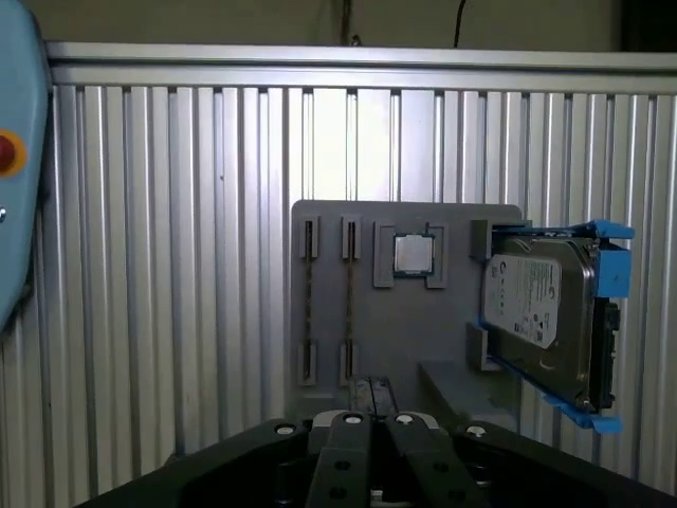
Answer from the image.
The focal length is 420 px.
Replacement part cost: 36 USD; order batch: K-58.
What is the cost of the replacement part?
36 USD

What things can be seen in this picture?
A hard drive in a blue bracket, a processor chip, two thin upright strips, a grey fixture, a ridged metal surface, a black gripper and part of a light blue device.

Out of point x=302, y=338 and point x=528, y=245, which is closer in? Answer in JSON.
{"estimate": "point x=528, y=245"}

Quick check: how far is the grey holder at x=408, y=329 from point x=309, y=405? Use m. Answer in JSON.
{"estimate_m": 0.113}

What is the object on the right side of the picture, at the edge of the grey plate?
It is a hard drive held in a blue bracket.

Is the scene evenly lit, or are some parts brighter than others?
Unevenly lit, brightest near the top centre

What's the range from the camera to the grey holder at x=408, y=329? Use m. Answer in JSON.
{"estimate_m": 0.378}

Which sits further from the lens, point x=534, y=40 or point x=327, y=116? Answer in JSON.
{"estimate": "point x=534, y=40"}

